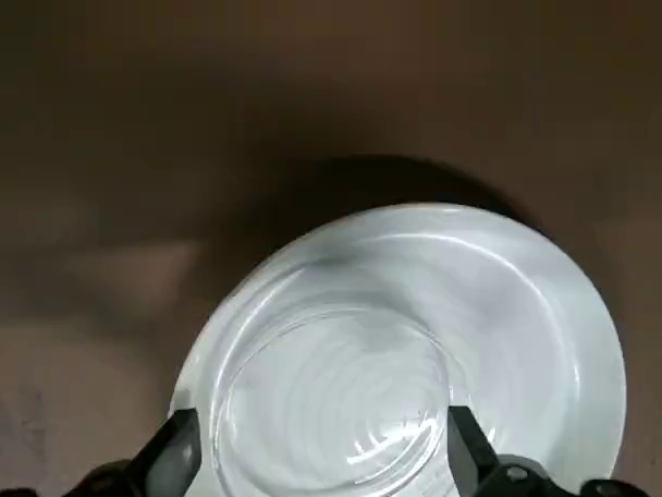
The horizontal offset in the image from the tool tip to the white dish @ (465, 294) is 56 mm to the right.
The white plate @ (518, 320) lies ahead of the gripper tips, along the gripper axis, by 26 mm.
I need to move sideways to line up with the white plate, and the move is 80 mm to the right.
The white dish lies ahead of the gripper tips, along the gripper axis, by 21 mm.
